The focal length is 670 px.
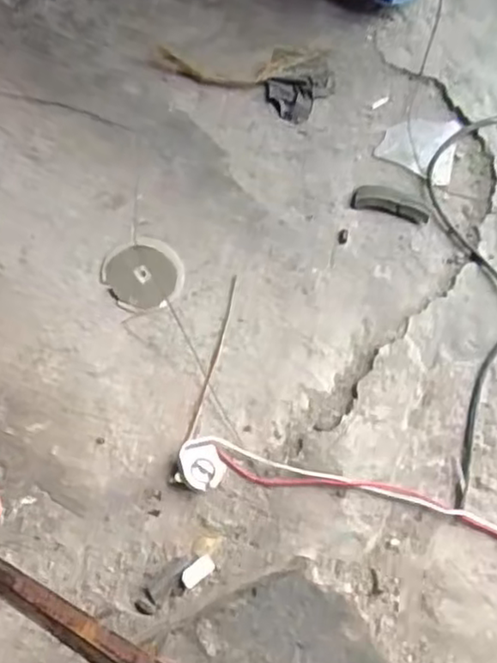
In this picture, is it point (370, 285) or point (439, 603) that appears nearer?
point (439, 603)

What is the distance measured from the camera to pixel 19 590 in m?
0.193

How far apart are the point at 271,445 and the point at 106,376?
0.382 feet

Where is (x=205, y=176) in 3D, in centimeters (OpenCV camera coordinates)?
(-3.5, -11.4, 50.0)

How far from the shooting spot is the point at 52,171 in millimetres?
484

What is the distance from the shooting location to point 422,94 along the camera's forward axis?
1.849 ft

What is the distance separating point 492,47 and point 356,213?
0.194m

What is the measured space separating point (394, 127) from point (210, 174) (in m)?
0.149

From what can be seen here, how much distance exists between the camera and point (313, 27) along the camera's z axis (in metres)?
0.565

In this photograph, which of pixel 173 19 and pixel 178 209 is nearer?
pixel 178 209

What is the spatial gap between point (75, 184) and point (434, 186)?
0.264 metres

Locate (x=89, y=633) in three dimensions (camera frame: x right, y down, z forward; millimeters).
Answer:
(-45, 85, 182)

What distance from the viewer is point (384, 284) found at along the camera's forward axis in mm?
497

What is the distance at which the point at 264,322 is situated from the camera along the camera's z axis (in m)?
0.474

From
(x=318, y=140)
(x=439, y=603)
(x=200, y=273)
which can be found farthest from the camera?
(x=318, y=140)

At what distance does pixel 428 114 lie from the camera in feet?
1.820

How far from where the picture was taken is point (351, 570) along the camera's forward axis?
1.385 ft

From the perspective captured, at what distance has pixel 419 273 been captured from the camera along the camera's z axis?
0.507 meters

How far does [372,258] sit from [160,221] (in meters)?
0.152

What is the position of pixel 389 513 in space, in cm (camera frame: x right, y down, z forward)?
(8.2, 11.2, 43.8)

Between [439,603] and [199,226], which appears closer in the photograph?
[439,603]

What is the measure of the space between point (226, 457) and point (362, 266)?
169mm

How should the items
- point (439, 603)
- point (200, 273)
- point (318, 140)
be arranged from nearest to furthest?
point (439, 603), point (200, 273), point (318, 140)
